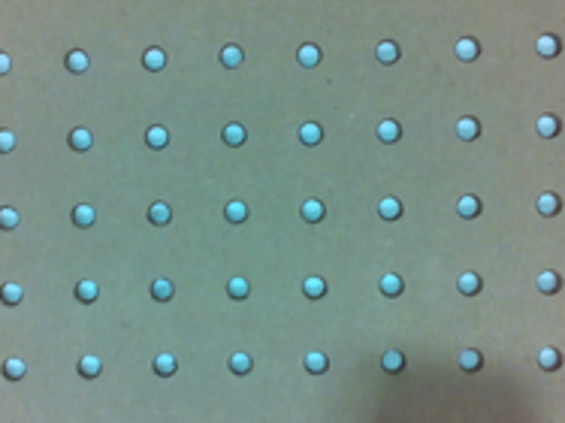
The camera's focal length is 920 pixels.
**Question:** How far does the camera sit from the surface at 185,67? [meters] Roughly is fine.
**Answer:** The camera is 0.29 meters from the surface at 185,67.

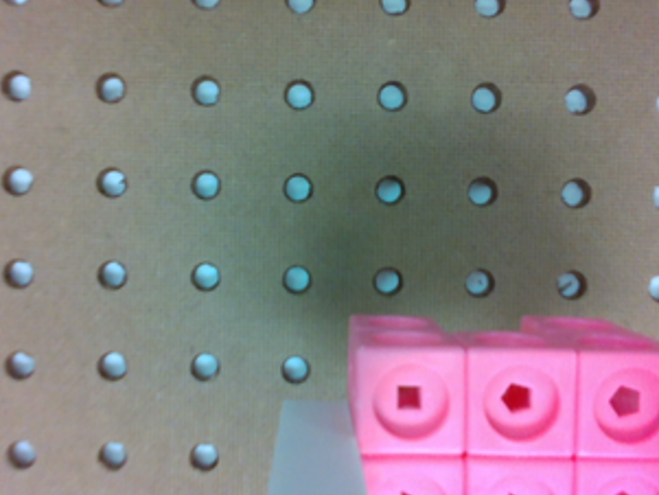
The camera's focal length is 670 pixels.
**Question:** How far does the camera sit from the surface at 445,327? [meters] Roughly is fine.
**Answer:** The camera is 0.18 meters from the surface at 445,327.

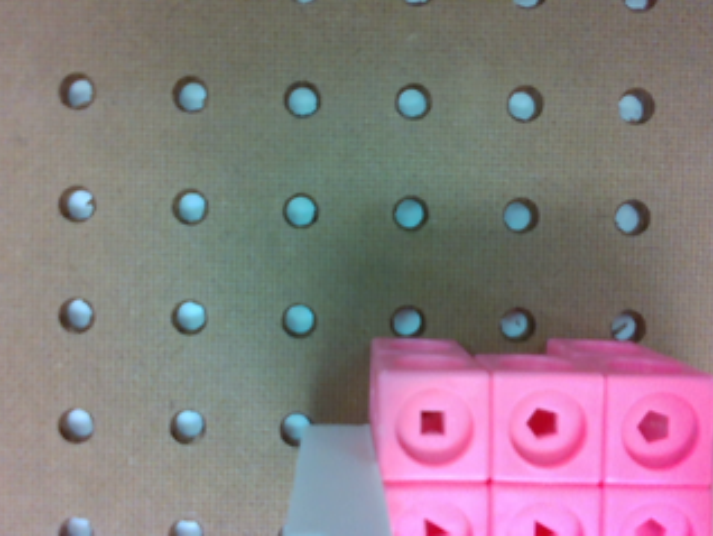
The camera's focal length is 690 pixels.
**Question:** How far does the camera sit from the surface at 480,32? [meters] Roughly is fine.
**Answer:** The camera is 0.15 meters from the surface at 480,32.

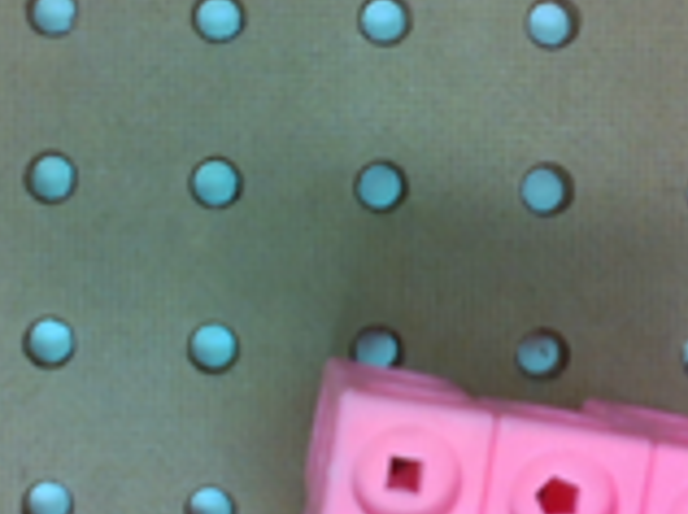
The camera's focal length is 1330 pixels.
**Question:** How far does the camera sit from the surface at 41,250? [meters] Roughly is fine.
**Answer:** The camera is 0.19 meters from the surface at 41,250.

